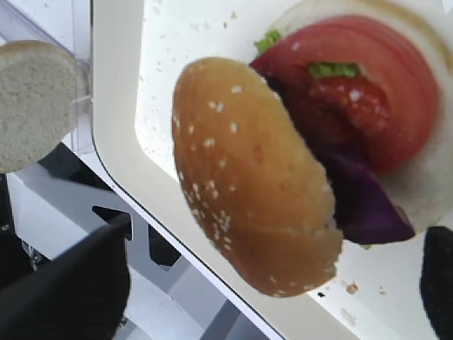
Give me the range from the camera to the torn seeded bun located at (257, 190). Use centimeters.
11.8
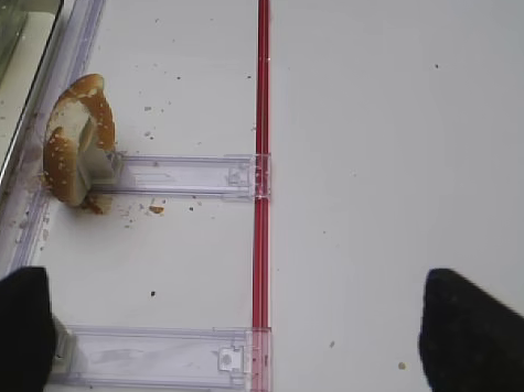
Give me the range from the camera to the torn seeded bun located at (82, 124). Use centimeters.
34.0
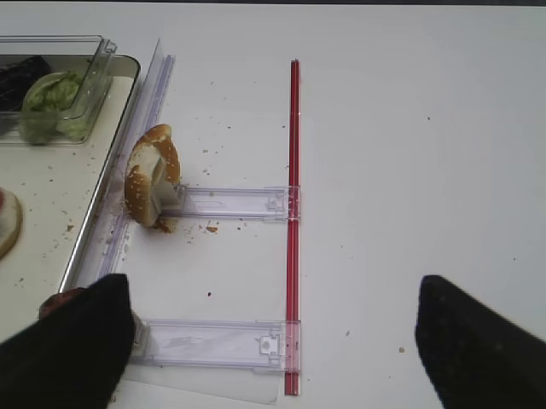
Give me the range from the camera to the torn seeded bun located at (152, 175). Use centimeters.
33.6
